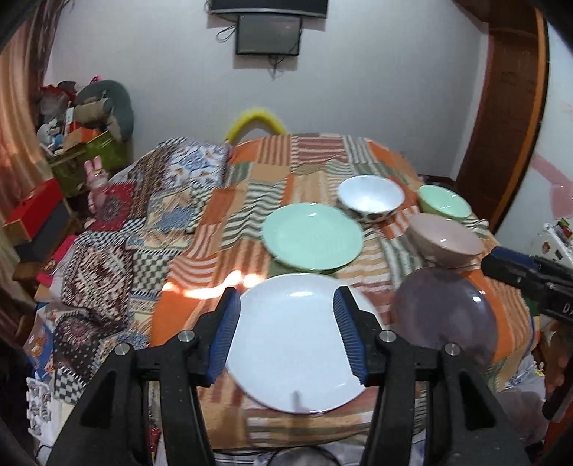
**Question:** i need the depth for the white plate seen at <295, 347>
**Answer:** 25 centimetres.

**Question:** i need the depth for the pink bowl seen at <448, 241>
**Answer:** 37 centimetres.

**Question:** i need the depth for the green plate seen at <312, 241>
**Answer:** 41 centimetres.

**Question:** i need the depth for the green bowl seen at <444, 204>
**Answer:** 48 centimetres.

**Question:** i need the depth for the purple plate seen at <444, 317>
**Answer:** 26 centimetres.

